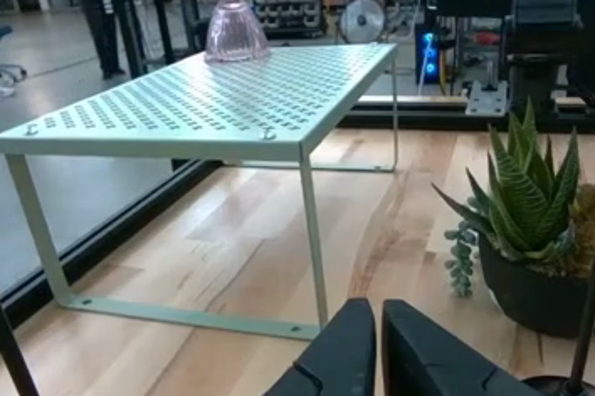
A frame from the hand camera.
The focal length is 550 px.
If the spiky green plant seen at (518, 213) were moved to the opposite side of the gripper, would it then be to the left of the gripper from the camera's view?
Yes
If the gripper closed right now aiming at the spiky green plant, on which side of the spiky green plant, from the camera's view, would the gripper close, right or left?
Left
